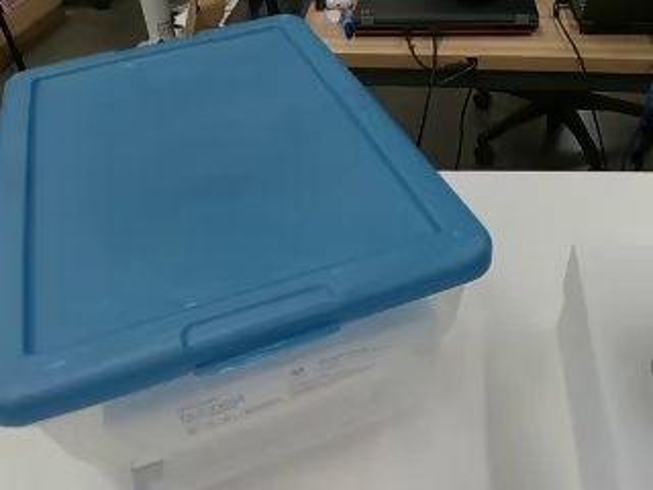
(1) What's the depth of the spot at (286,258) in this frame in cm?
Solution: It's roughly 39.5cm from the lens.
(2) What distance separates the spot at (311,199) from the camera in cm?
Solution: Close to 43.7cm.
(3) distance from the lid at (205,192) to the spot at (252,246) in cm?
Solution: About 7.1cm.
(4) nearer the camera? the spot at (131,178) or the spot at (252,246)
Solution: The spot at (252,246), it seems.
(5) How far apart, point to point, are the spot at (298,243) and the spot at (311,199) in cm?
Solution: About 4.7cm.
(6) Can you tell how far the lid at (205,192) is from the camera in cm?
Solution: Somewhere near 45.1cm.
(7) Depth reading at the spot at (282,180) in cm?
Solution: I'd say 45.5cm.
